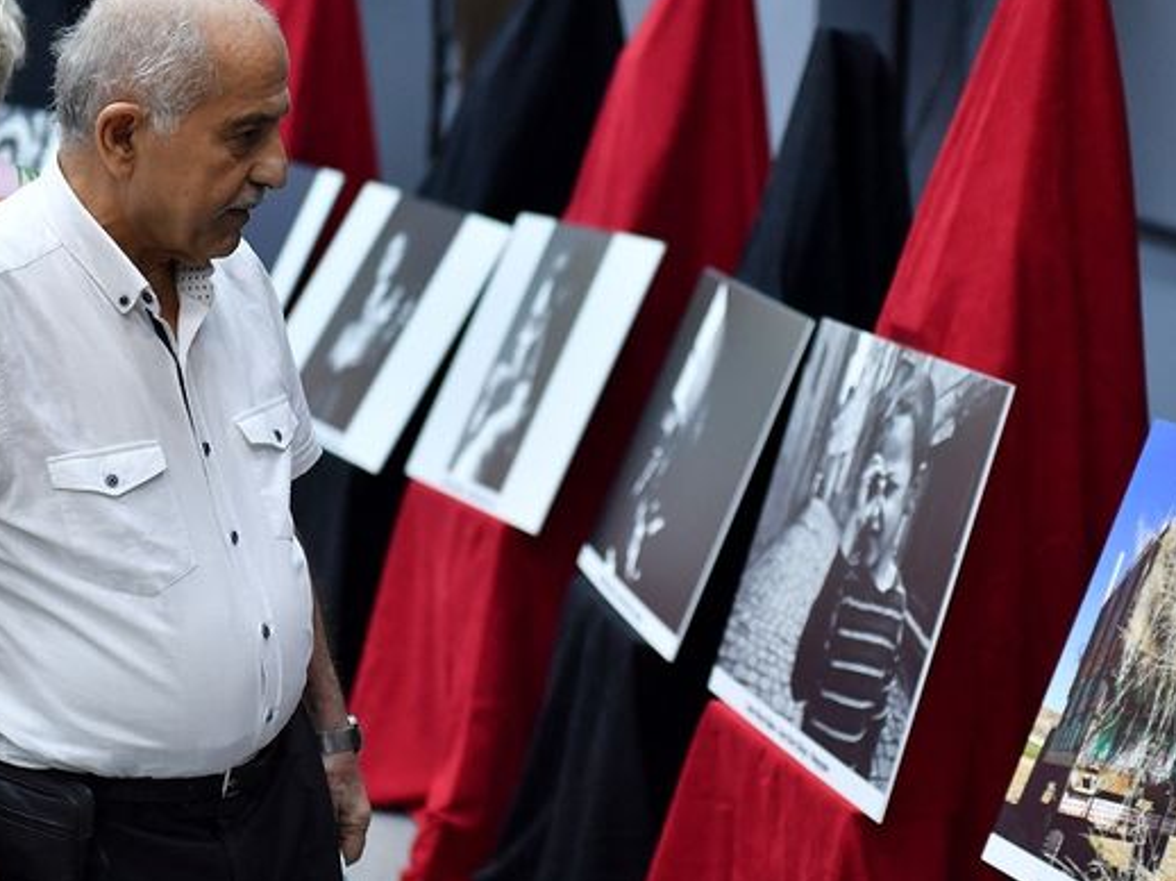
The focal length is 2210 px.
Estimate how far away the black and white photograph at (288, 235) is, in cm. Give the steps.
Endpoints: (343, 174), (281, 307)
Physical size: about 34.4 cm
Size in the image = sqrt((343 - 281)^2 + (307 - 174)^2) = 147 px
Depth = focal length * physical size / size in the image = 2210 * 34.4 / 147 = 517.2 cm
